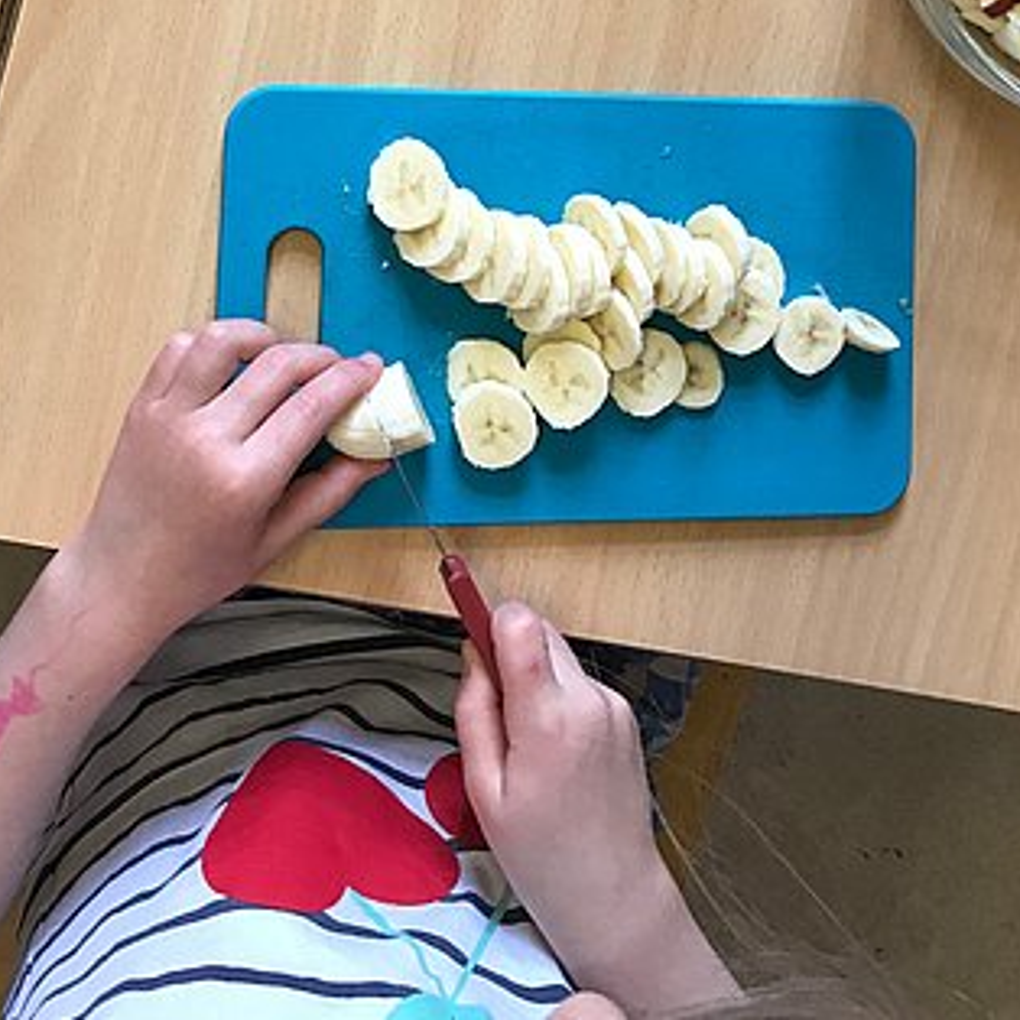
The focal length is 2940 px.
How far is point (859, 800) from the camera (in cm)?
174.8
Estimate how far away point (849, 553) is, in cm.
120.0
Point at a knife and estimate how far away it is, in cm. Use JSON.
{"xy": [453, 573], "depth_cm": 116.6}
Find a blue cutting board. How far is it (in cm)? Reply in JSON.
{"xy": [667, 173], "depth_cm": 119.3}
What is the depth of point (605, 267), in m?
1.165
